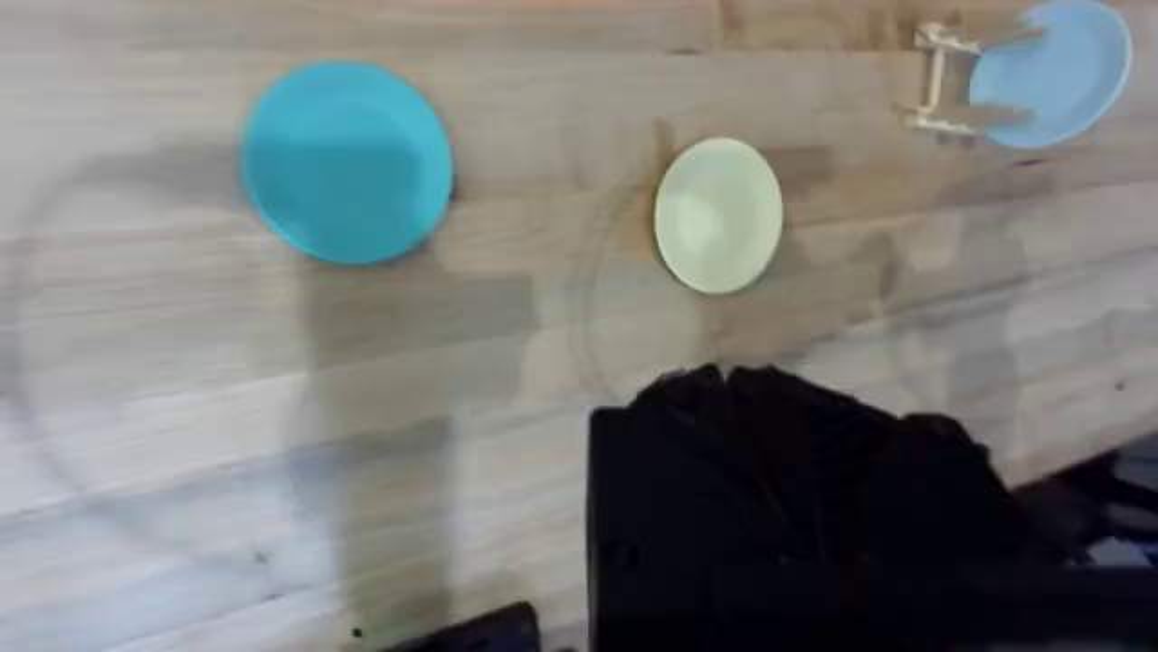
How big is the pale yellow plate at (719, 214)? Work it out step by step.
Physical span: about 11.5 cm
Edge pixels: (719, 138), (719, 294)
Span in the image = 294 - 138 = 156 px
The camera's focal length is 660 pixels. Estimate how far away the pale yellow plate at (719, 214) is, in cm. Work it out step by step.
Distance from the camera = focal length * physical span / span in the image = 660 * 11.5 / 156 = 48.7 cm
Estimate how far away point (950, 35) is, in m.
0.554
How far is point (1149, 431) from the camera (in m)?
0.819
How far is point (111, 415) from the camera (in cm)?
35.3
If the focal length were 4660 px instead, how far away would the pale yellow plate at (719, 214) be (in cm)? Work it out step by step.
Distance from the camera = focal length * physical span / span in the image = 4660 * 11.5 / 156 = 343.5 cm
